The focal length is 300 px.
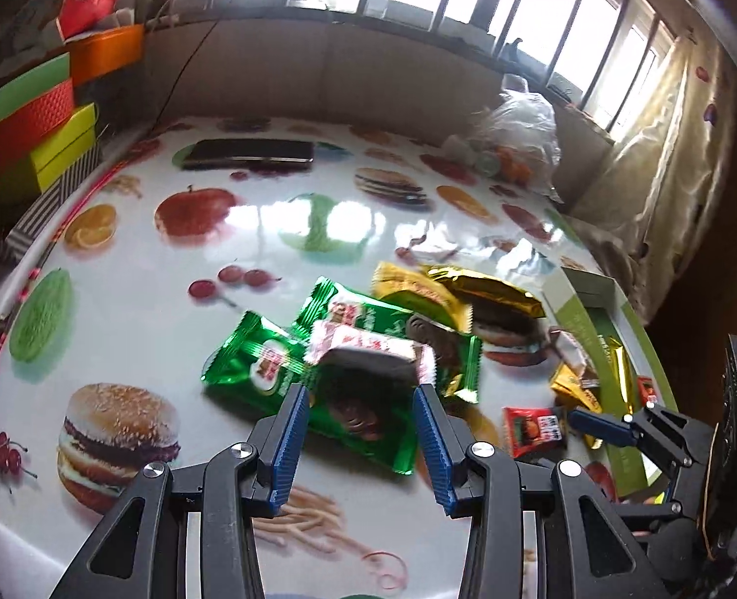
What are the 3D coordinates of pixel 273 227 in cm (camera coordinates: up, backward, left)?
(6.4, -25.3, 8.3)

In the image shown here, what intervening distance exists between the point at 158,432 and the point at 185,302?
9.2 cm

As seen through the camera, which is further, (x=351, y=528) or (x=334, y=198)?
(x=334, y=198)

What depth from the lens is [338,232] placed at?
0.269 meters

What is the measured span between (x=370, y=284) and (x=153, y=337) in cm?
16.4

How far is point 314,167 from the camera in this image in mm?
343

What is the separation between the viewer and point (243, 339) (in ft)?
0.556

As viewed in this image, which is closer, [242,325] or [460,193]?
[242,325]

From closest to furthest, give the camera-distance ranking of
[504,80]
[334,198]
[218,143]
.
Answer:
[334,198], [218,143], [504,80]

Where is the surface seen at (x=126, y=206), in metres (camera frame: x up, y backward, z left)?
(0.101, -0.229, 0.247)

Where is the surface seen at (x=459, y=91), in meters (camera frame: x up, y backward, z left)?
(0.410, -0.476, -0.181)

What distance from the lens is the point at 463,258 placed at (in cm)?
29.4

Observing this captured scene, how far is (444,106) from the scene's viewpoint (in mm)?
497

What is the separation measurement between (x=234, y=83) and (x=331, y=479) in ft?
1.914

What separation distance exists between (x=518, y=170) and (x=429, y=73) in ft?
0.813

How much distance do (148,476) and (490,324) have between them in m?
0.250

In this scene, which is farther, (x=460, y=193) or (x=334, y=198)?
(x=460, y=193)

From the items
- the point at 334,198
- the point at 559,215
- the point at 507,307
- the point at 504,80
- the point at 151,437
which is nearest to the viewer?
the point at 151,437

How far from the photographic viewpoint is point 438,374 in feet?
0.607

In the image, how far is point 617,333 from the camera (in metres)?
0.297

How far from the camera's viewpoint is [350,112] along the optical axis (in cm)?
48.7

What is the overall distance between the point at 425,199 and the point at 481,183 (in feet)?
0.562

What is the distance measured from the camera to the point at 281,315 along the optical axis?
19.9cm
